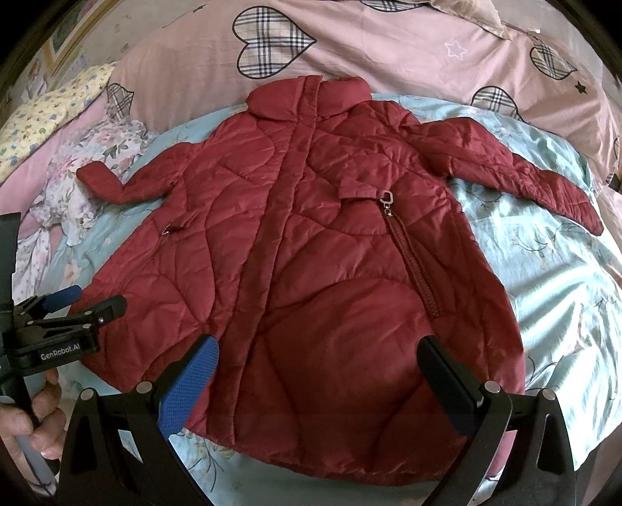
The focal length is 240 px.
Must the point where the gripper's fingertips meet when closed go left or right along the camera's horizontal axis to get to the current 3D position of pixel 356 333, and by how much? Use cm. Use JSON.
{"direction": "right", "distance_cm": 2.9}

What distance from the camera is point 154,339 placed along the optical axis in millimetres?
189

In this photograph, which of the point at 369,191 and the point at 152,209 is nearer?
the point at 369,191

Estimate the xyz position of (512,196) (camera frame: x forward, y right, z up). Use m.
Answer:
(0.274, 0.312, 0.111)

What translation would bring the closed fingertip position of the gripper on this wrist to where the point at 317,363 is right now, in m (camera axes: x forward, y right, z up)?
(0.032, 0.000, -0.032)

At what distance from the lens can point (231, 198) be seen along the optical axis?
324 mm

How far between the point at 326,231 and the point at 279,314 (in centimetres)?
10.4

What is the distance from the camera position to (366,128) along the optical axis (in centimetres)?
36.0

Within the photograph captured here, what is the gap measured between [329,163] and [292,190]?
0.243 ft

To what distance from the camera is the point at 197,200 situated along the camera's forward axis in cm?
33.8

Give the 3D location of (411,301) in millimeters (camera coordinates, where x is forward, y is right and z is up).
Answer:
(189, 80, -29)

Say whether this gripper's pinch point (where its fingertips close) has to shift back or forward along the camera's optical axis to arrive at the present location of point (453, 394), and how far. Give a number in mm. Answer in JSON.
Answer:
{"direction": "back", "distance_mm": 62}

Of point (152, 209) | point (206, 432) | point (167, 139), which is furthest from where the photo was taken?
point (167, 139)

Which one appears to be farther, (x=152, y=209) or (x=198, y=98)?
(x=198, y=98)

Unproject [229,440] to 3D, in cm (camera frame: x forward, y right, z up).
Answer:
(14.3, -6.7, -13.5)

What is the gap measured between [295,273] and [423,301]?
12.4cm

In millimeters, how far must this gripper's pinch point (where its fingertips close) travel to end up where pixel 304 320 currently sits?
63

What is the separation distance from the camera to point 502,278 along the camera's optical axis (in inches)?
8.30

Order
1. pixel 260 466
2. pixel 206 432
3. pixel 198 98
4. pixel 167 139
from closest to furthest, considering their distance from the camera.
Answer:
pixel 206 432
pixel 260 466
pixel 198 98
pixel 167 139

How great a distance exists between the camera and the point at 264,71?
0.42 metres

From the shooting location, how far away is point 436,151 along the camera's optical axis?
294mm

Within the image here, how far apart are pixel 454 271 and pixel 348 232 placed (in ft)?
0.39

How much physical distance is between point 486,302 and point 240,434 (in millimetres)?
220

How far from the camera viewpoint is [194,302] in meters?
0.23

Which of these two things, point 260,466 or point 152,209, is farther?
point 152,209

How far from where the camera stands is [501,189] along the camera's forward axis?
0.27m

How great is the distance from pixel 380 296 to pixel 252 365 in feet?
0.39
